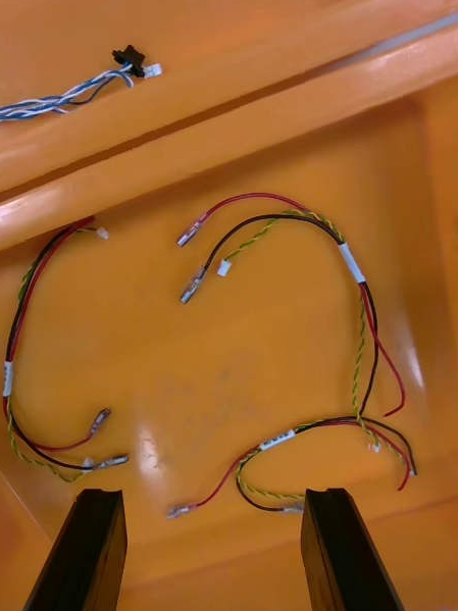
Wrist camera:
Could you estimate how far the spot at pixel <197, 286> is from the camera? 8.6 inches.
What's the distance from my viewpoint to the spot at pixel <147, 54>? 7.0 inches.
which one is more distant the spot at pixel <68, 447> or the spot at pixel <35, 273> The spot at pixel <68, 447>.
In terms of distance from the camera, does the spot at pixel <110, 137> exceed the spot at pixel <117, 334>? No.
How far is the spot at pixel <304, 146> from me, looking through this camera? 7.8 inches.
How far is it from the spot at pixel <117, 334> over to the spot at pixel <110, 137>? 4.7 inches.
